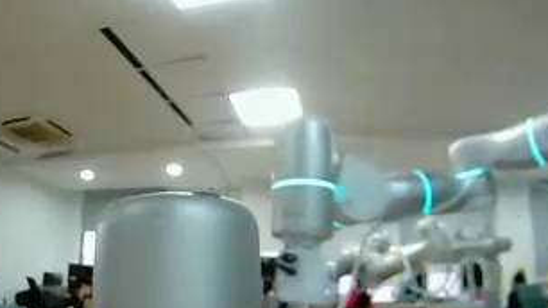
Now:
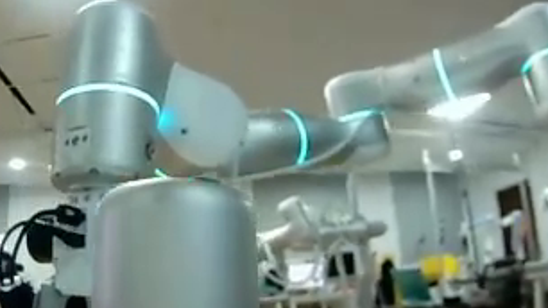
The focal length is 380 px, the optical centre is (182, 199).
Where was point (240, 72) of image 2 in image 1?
[384, 86]
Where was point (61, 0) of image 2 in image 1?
[213, 28]
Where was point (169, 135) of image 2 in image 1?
[343, 207]
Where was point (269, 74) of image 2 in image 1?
[410, 87]
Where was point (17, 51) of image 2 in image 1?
[174, 71]
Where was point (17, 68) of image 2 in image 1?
[174, 86]
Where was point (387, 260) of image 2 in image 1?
[519, 273]
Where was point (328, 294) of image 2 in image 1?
[461, 305]
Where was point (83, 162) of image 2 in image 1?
[298, 229]
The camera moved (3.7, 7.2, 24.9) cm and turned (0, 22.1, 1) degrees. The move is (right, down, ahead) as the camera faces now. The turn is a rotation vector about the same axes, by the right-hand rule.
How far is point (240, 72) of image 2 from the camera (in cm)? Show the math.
Same point in image 1: (384, 86)
Lens distortion: too large to triangulate
Depth: about 304.8 cm
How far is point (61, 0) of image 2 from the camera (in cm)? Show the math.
Same point in image 1: (213, 28)
Lens distortion: too large to triangulate
Depth: about 207.7 cm
